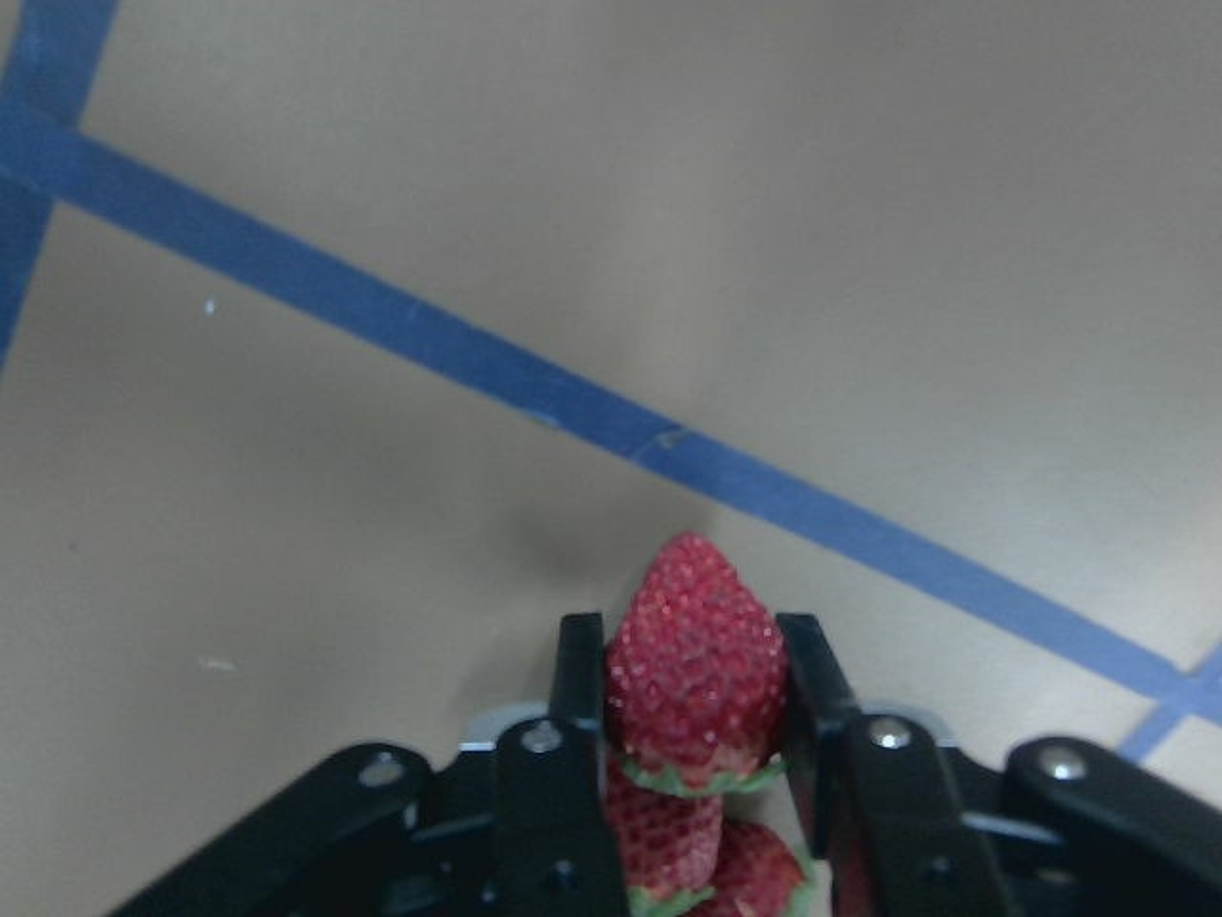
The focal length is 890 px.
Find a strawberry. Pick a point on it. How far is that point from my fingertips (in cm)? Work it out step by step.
Where the fingertips would meet: at (690, 672), depth ≈ 15.9 cm
Strawberry: at (697, 648), depth ≈ 13.4 cm
Ahead = object depth − fingertip depth = 13.4 − 15.9 = -2.5 cm
Right of the fingertips ≈ -0.1 cm
Down from the fingertips ≈ -1.0 cm
Straight-line distance = √(ahead² + right² + down²) = √((-2.5)² + (-0.1)² + (-1.0)²) = 2.7 cm
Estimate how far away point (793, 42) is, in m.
0.12
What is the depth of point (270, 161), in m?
0.12
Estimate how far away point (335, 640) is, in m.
0.16
